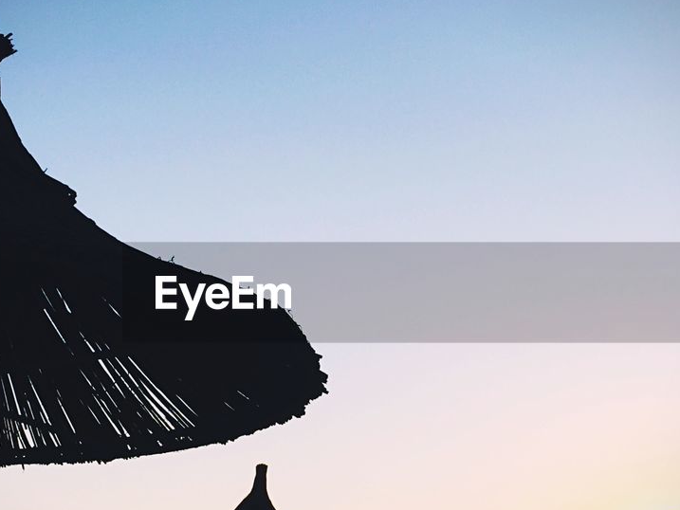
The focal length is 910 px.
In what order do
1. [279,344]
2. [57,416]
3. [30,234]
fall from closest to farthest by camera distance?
[30,234] → [279,344] → [57,416]

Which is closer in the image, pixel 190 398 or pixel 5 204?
pixel 5 204

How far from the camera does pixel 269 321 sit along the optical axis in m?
4.15

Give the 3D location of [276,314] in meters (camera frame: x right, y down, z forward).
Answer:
(-0.29, 0.27, 4.18)

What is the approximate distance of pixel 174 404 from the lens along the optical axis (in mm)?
4761

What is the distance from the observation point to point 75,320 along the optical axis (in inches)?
167

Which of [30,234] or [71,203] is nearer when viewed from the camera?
[30,234]

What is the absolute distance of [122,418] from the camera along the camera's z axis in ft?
16.2

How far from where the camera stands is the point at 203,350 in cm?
427

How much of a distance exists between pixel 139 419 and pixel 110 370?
0.45 meters

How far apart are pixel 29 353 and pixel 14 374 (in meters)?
0.37

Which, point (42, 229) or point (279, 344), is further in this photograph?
point (279, 344)

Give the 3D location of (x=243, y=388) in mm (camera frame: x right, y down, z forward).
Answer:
(-488, 671, 4543)

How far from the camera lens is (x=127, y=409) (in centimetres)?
487

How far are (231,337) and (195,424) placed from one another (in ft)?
3.14

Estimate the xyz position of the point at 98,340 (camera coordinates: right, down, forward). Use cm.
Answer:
(-117, 42, 434)

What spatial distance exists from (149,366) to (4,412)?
52.9 inches

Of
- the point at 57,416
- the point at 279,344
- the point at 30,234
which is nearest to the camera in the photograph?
the point at 30,234

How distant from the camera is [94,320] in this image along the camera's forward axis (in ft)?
13.7

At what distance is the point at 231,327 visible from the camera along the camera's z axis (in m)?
4.09

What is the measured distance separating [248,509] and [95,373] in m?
7.82

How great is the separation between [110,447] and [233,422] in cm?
92

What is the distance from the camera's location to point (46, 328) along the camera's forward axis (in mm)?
4397
